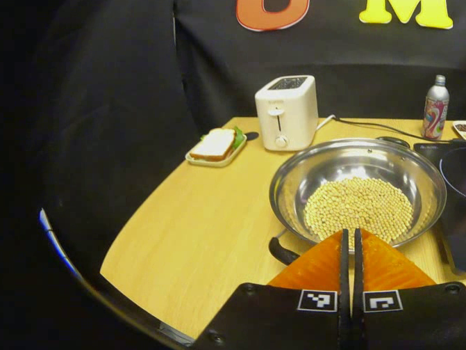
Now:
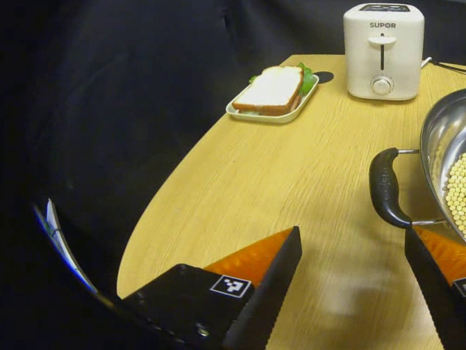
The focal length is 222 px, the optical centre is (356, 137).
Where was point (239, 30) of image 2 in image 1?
[196, 93]
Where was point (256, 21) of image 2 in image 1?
[208, 87]
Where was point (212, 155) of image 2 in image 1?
[178, 185]
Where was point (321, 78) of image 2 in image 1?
[249, 137]
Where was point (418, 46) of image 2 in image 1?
[302, 113]
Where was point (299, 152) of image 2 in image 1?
[228, 183]
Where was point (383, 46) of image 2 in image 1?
[277, 116]
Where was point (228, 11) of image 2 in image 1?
[188, 76]
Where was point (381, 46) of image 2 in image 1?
[277, 116]
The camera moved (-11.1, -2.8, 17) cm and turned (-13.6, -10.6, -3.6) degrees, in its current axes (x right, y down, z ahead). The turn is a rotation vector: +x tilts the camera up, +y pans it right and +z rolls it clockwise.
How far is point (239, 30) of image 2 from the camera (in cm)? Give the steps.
Same point in image 1: (196, 93)
Lens distortion: too large to triangulate
Depth by eye ≈ 49.9 cm
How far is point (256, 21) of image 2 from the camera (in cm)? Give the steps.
Same point in image 1: (208, 87)
Lens distortion: too large to triangulate
Depth by eye ≈ 48.3 cm
